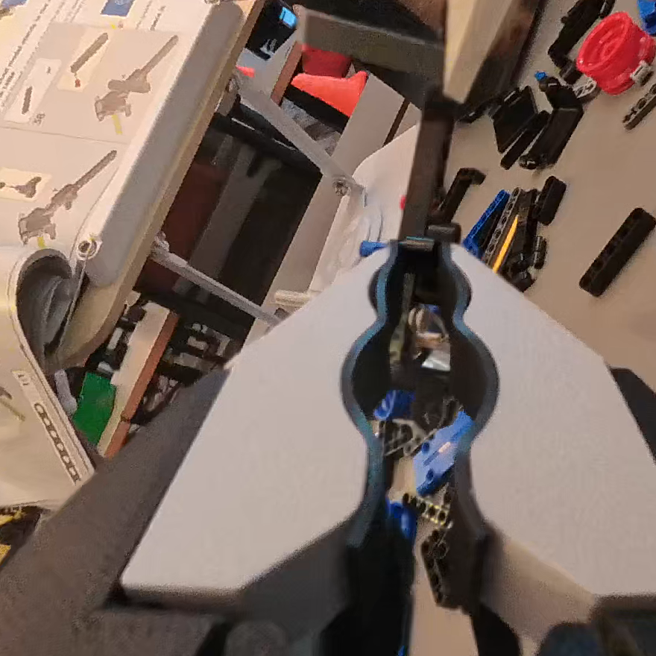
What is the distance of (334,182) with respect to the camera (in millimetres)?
525

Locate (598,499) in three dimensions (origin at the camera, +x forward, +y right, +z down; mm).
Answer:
(69, 34, 21)

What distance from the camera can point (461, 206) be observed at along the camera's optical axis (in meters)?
0.370

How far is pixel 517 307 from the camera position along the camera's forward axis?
10.5cm

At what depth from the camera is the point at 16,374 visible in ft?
1.164

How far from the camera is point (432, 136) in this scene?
0.154 meters

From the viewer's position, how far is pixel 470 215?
1.163 feet

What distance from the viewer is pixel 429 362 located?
0.542 ft

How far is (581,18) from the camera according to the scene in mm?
311

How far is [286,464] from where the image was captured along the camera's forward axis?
0.264 feet
